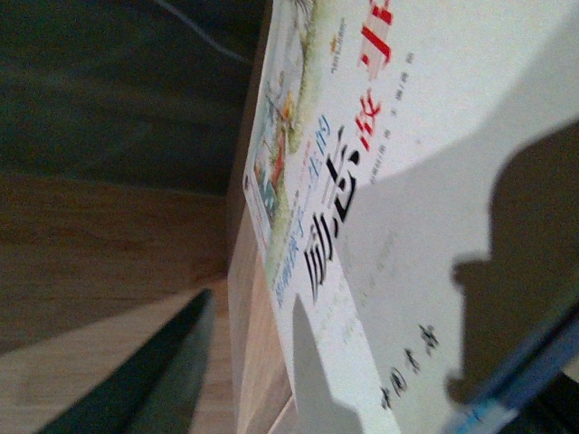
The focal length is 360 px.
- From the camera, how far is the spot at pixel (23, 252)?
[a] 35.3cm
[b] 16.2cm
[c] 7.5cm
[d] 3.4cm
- a
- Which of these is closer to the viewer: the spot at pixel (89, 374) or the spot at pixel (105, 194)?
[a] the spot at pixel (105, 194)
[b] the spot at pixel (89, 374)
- b
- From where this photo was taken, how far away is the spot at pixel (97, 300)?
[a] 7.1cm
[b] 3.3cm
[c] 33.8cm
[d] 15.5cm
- c
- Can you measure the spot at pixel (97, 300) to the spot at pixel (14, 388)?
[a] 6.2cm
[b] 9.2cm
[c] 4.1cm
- b
